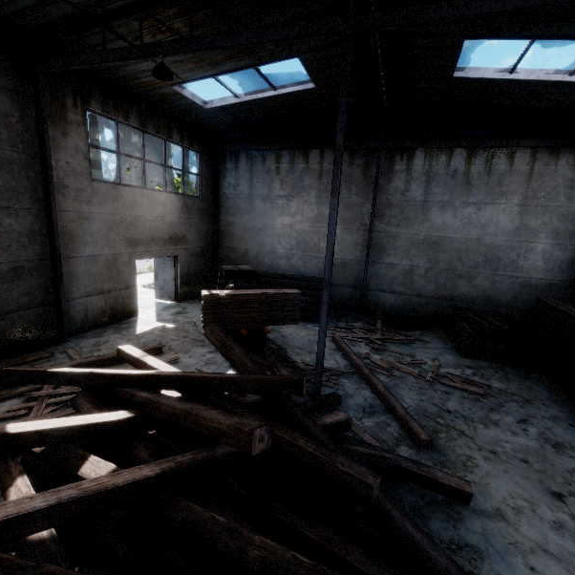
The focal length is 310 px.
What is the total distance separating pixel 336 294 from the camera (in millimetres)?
14523

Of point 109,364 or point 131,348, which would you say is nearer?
point 131,348

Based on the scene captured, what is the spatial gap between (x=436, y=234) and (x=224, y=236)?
10.1 m

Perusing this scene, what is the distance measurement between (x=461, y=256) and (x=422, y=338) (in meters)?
3.91

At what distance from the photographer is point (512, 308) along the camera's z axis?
12085mm

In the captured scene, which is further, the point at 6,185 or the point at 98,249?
the point at 98,249

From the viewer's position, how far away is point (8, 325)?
26.5 ft

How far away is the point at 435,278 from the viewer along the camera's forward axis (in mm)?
12901

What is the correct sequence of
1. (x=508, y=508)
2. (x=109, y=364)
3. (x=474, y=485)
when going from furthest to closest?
(x=109, y=364) > (x=474, y=485) > (x=508, y=508)

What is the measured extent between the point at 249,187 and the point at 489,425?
13.3 meters

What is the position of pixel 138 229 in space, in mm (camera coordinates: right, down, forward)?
(-5553, -2157, 11632)

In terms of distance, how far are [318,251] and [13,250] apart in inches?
421

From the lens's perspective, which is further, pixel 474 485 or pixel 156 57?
pixel 156 57

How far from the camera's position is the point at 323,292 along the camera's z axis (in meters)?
6.15

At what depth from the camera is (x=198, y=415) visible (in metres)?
3.45

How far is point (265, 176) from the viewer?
48.4 ft

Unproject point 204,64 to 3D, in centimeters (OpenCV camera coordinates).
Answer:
(-238, -645, 900)

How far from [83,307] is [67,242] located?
6.89ft

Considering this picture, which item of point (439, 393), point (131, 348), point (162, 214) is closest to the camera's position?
point (131, 348)

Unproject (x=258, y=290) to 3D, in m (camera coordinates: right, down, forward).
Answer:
(-0.79, 0.10, 8.47)

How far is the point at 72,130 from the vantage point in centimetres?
898

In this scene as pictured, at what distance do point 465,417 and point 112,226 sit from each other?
11744 millimetres

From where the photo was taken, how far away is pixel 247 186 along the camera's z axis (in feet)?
49.7
